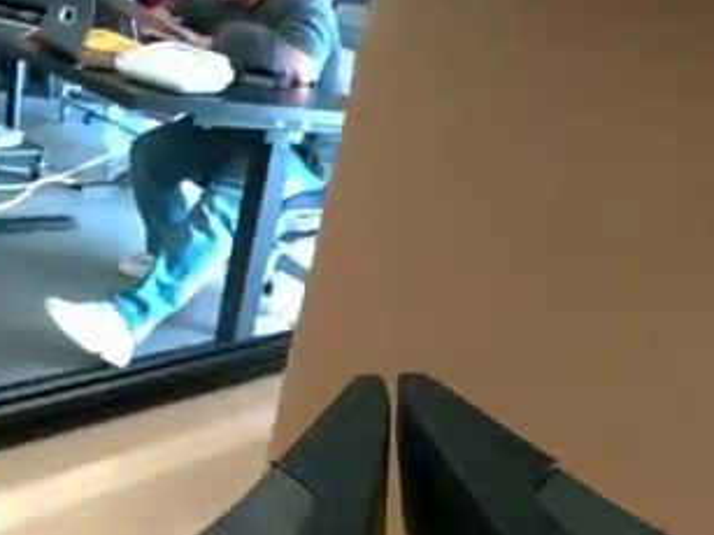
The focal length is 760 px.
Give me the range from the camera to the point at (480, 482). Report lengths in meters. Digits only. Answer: 0.074
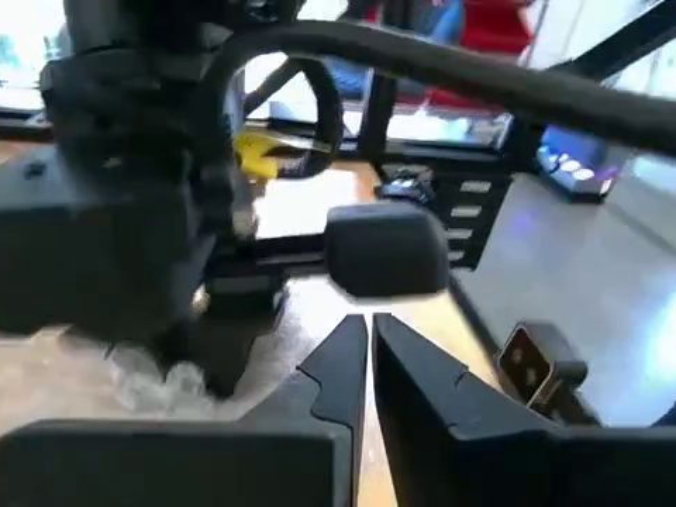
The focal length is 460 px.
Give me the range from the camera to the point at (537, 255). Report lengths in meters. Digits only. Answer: 1.802
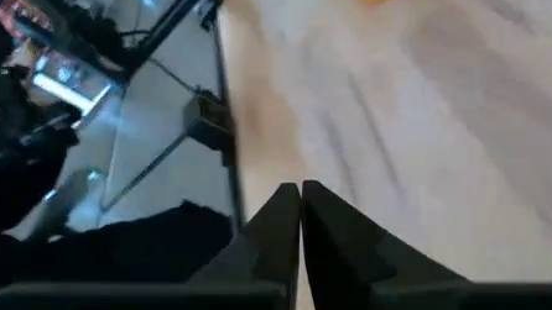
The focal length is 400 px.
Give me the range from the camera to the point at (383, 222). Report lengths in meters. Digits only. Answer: 0.259
